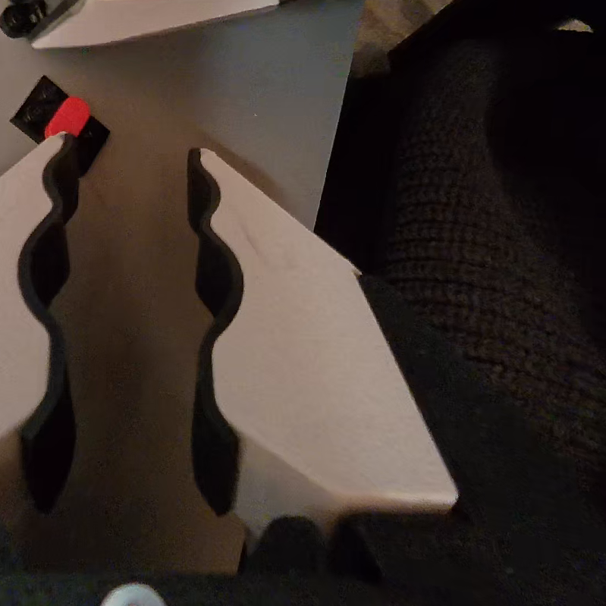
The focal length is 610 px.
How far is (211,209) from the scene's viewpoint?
0.11 meters

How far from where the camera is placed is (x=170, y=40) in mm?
181

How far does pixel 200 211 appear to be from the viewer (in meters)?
0.13

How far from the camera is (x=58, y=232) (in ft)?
0.32

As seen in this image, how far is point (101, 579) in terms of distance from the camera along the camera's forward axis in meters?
0.05

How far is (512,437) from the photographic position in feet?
0.27
